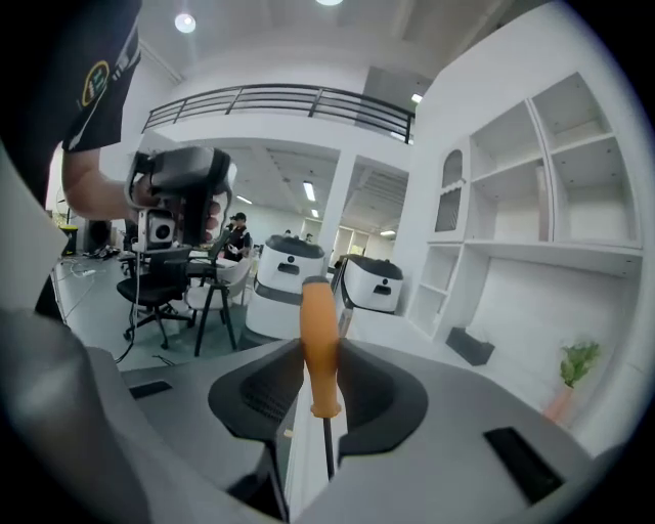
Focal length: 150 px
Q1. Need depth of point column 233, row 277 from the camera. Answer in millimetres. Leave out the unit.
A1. 1344

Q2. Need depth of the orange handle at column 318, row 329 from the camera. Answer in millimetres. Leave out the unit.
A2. 103

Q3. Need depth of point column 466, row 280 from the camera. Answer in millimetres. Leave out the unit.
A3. 593

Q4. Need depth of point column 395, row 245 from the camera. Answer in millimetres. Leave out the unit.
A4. 1888

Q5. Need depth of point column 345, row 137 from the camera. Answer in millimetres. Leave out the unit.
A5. 1682

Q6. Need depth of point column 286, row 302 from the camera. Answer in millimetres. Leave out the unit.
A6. 1171

